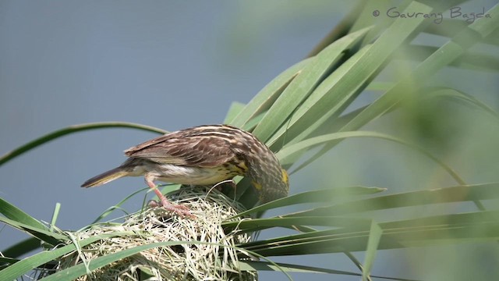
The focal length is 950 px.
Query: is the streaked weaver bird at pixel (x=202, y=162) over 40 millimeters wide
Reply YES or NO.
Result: YES
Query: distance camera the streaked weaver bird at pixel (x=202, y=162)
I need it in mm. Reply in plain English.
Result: The depth is 606 millimeters.
